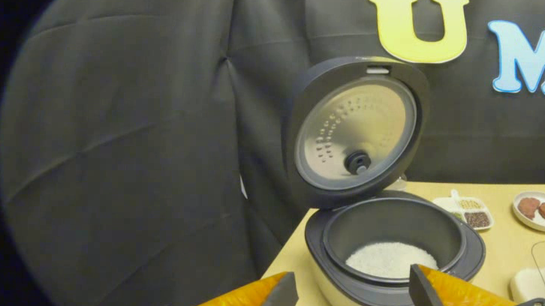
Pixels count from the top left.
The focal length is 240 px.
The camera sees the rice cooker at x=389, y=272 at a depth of 0.319 m.
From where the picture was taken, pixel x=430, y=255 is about 0.321 m away.
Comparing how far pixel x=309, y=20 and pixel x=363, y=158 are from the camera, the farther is pixel x=309, y=20.
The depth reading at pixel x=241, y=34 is 0.808 m.
